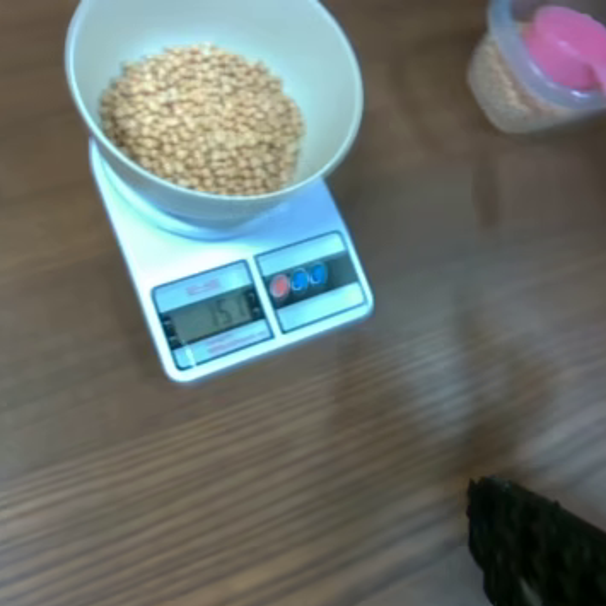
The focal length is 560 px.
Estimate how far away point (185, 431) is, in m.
0.35
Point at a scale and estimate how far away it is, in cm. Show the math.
Position in the image: (250, 287)
Edge pixels: (128, 267), (330, 194)
Span in pixels = √((330 - 128)² + (267 - 194)²) = 215 px
Physical span ≈ 15.1 cm
Distance from the camera = focal length · physical span / span in pixels = 560 · 15.1 / 215 = 39.3 cm
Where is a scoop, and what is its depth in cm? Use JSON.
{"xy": [576, 52], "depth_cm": 41.5}
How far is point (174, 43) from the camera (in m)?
0.37
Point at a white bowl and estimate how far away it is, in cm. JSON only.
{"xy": [284, 33], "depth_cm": 36.1}
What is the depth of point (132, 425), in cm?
34.3
